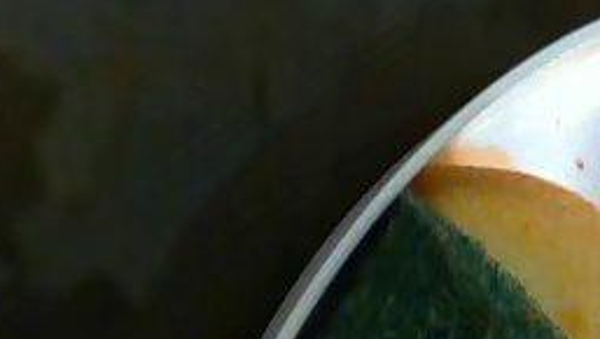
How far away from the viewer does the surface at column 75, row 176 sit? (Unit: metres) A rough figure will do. About 0.09m
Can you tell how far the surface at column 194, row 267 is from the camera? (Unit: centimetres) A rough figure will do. About 9cm
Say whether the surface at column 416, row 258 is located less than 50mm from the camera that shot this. No
